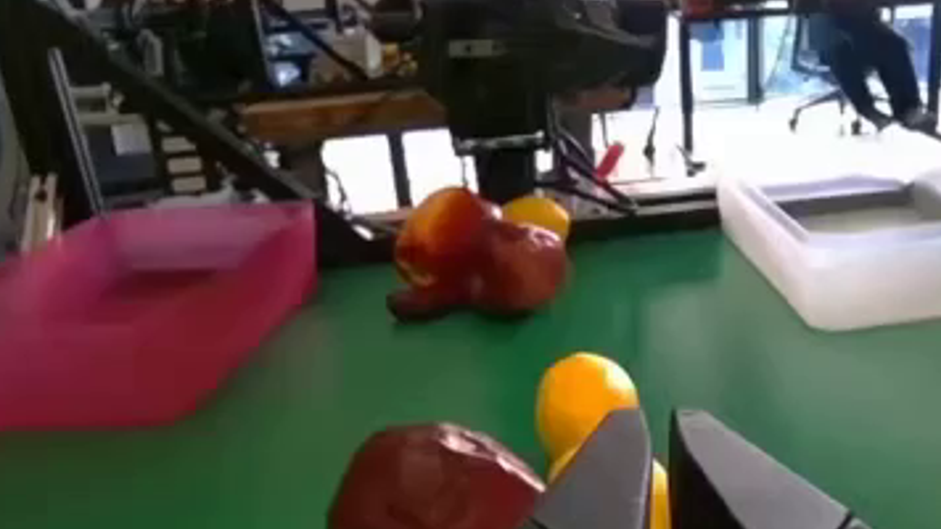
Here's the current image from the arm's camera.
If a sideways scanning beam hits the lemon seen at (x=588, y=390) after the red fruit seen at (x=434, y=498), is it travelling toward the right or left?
right
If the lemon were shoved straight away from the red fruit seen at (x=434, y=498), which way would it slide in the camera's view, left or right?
right
